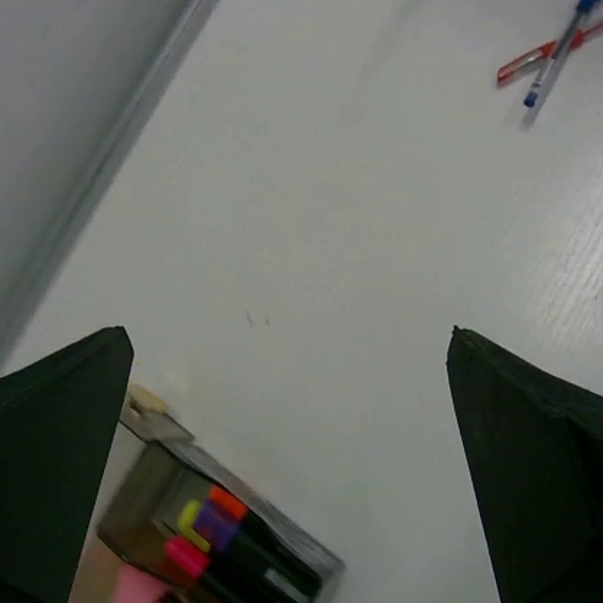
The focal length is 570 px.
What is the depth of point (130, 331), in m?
0.521
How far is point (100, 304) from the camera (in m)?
0.543
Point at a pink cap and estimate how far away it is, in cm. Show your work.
Location: (182, 554)
Opposite edges: (168, 541), (204, 570)
Apparent size = sqrt((204 - 168)**2 + (570 - 541)**2) = 46 px
Real size ~ 3.5 cm
Depth = focal length * real size / apparent size = 570 * 3.5 / 46 = 43.4 cm
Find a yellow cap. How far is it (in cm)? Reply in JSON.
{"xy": [190, 512], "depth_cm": 43.3}
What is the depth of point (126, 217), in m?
0.554
